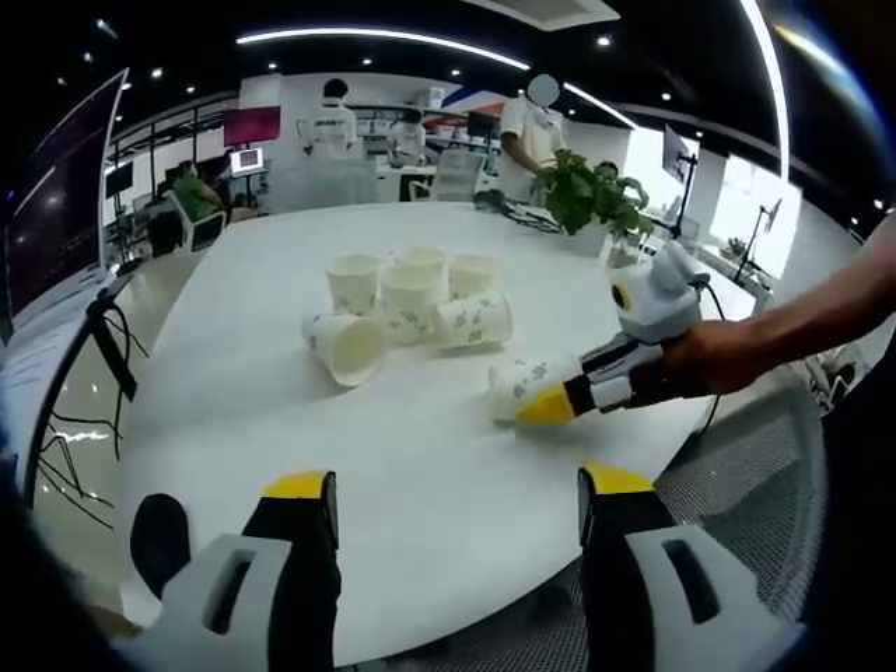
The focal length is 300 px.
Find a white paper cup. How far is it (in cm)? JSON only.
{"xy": [471, 321], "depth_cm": 34.2}
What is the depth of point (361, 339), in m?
0.29
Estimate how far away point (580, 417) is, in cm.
29.9
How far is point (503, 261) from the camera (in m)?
0.66
